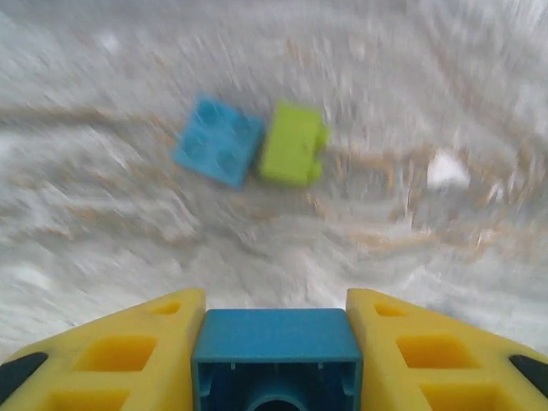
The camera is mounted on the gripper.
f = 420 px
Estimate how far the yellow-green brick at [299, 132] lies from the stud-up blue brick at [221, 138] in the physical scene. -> 3.5 cm
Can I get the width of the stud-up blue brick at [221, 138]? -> 3.2 cm
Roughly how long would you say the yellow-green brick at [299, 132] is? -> 3.3 cm
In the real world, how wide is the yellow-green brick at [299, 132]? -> 2.3 cm
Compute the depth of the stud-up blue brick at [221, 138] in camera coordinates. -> 18.2 cm
